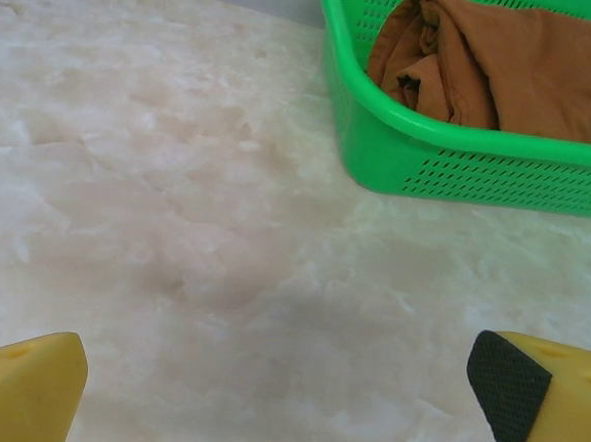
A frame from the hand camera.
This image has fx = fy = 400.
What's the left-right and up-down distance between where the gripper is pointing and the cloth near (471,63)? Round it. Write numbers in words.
Twelve centimetres right; four centimetres up

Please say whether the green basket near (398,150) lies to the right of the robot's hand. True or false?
True

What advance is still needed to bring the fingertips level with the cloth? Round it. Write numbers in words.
Twenty centimetres

